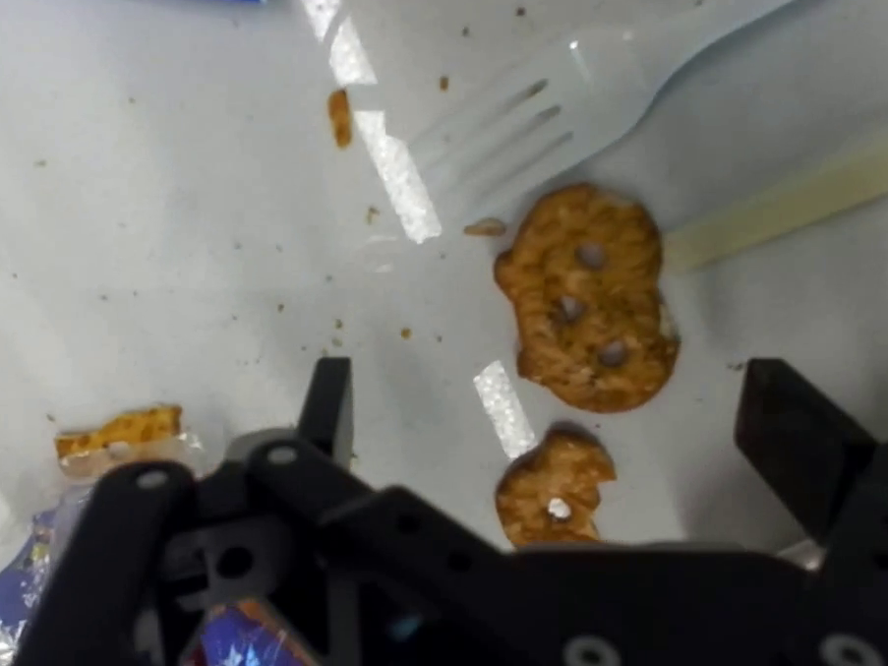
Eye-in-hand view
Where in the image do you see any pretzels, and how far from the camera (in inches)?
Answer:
[559, 350], 7.3 in
